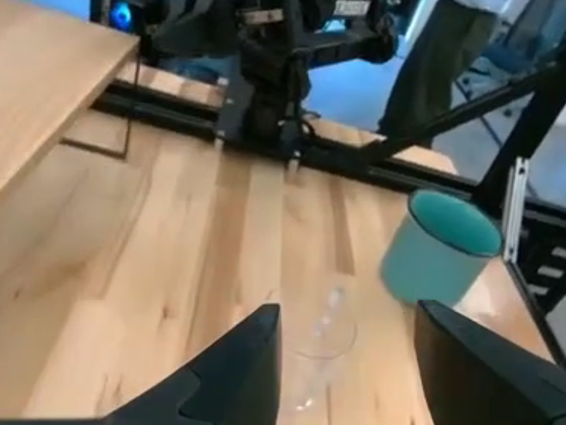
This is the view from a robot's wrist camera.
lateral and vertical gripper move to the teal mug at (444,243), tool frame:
right by 13 cm; down by 11 cm
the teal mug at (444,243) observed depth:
48 cm
